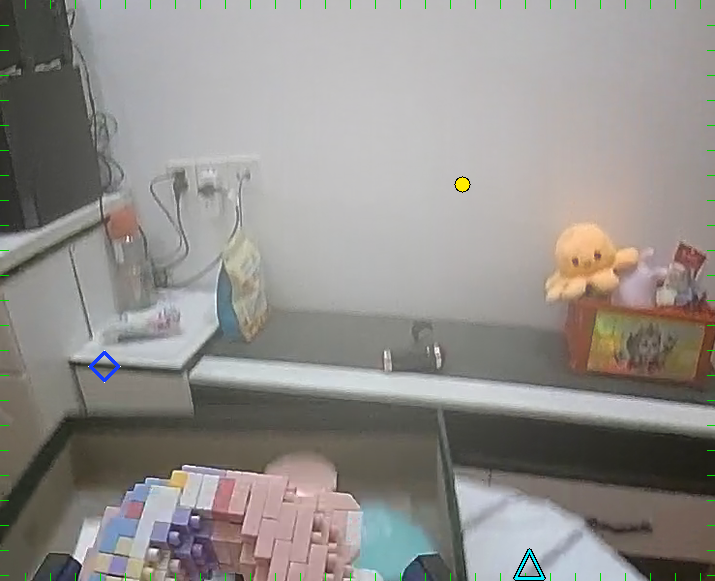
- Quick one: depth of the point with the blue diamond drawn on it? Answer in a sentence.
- That's 122 centimetres.
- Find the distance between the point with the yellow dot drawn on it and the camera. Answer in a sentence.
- The depth is 133 centimetres.
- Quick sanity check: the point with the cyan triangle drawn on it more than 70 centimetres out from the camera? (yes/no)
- no
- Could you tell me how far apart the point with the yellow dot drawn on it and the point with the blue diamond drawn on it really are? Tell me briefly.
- Approximately 89 centimetres.
